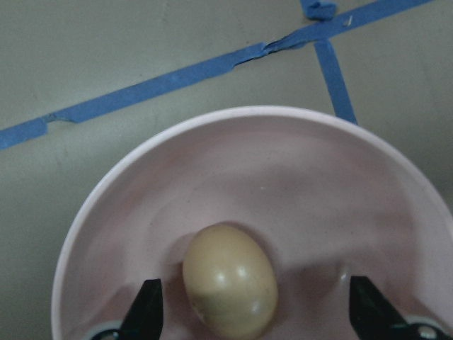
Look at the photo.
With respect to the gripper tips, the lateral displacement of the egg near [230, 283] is 1.2 cm left.
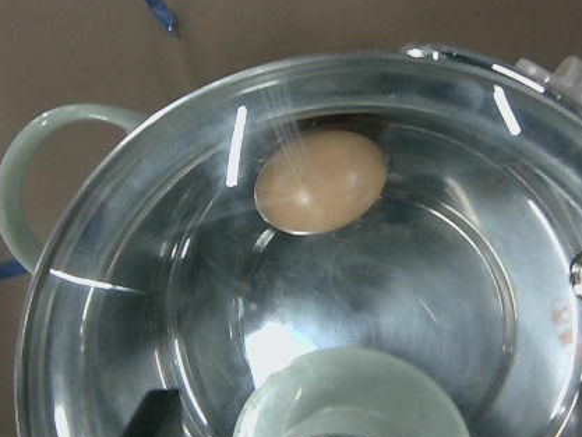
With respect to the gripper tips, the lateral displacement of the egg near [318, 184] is 1.6 cm left.
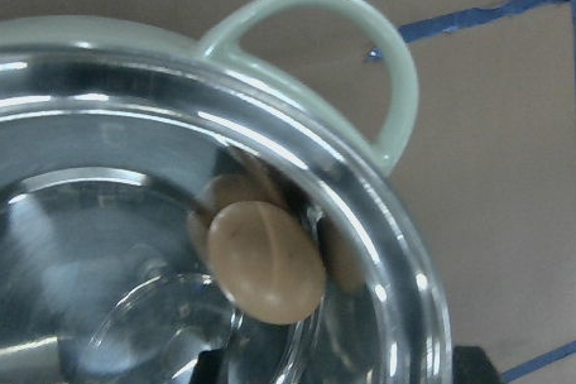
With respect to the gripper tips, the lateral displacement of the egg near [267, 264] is 2.4 cm left.
